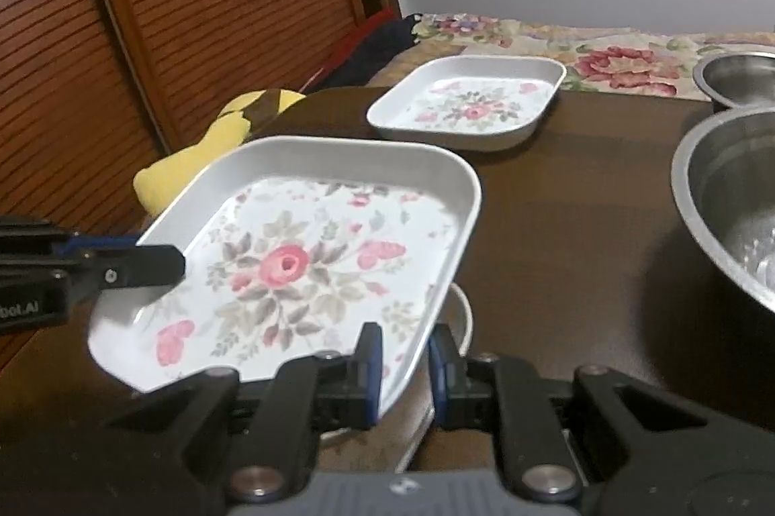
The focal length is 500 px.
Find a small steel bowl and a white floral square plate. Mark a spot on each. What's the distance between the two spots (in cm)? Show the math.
Small steel bowl: pixel (733, 79), depth ≈ 31.5 cm
White floral square plate: pixel (469, 100), depth ≈ 42.5 cm
Difference in the image plane ≈ 20.1 cm
Depth difference = 42.5 − 31.5 = 11.0 cm
Total distance = √(difference in the image plane² + depth difference²) = √(20.1² + 11.0²) = 22.9 cm
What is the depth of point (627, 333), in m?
0.202
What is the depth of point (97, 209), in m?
0.803
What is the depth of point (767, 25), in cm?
156.1
